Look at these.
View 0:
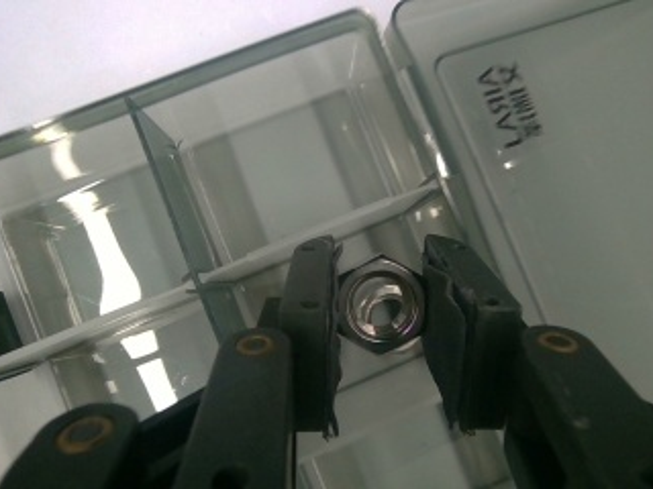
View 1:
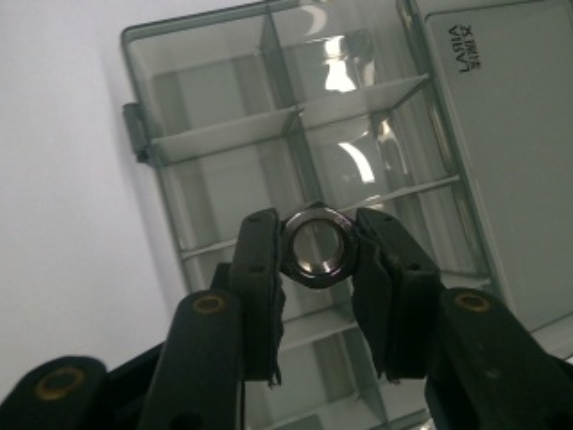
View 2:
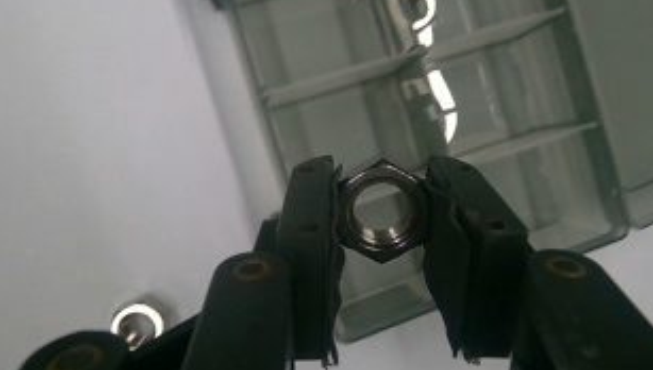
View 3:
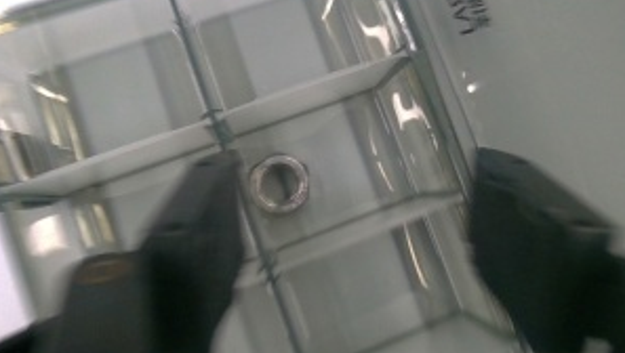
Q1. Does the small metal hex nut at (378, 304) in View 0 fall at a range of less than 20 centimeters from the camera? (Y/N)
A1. Y

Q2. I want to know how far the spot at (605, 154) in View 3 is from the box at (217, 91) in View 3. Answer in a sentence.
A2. The estimated distance from the box at (217, 91) in View 3 to the spot at (605, 154) in View 3 is 15.8 centimeters.

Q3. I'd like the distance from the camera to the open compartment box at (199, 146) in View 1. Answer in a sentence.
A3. The depth of the open compartment box at (199, 146) in View 1 is 17.9 centimeters.

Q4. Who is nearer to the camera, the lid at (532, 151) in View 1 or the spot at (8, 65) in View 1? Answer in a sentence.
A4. Of the lid at (532, 151) in View 1 and the spot at (8, 65) in View 1, the camera is closer to the spot at (8, 65) in View 1.

